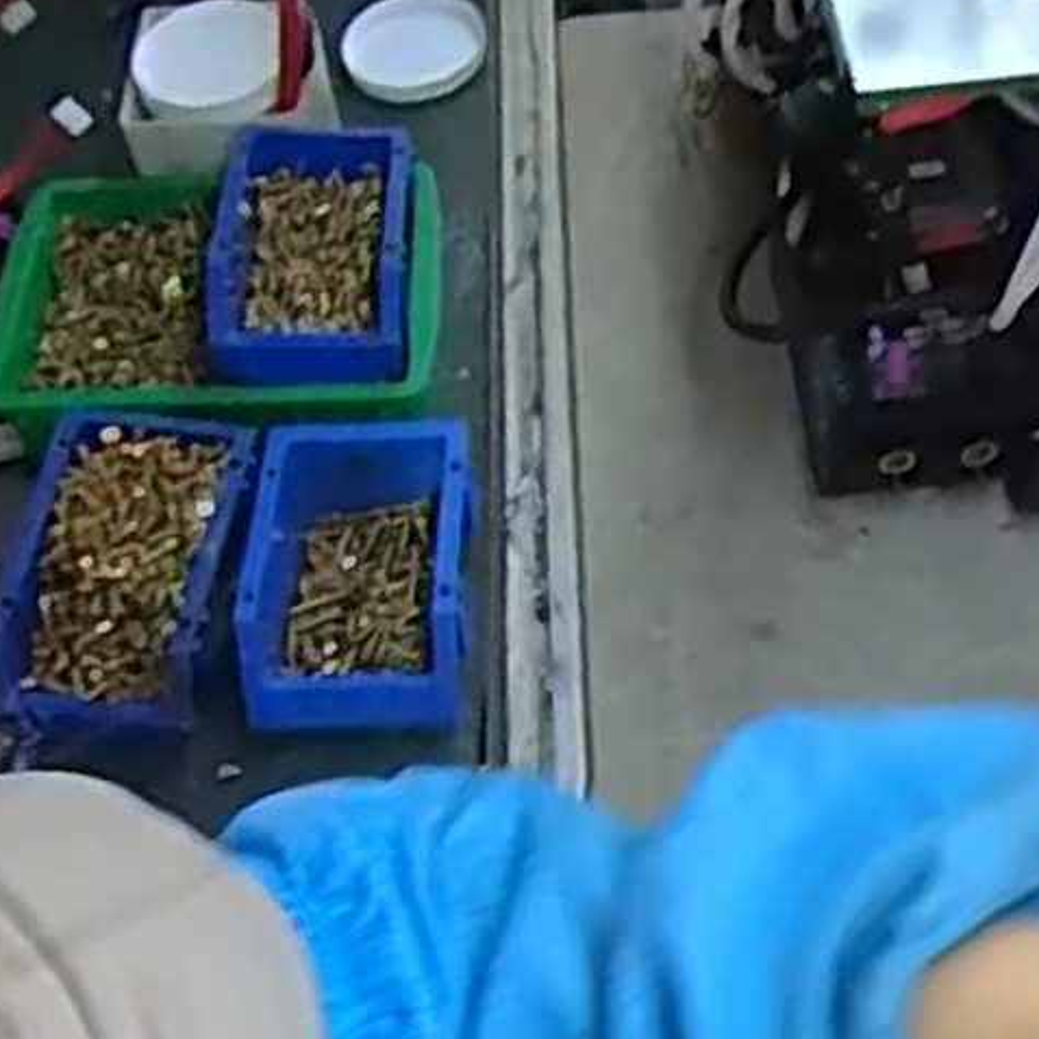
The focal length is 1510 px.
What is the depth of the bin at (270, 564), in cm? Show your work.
Endpoints: (356, 422), (356, 731)
Real size ≈ 16.0 cm
Size in the image = 731 - 422 = 309 px
Depth = focal length × real size / size in the image = 1510 × 16.0 / 309 = 78.2 cm
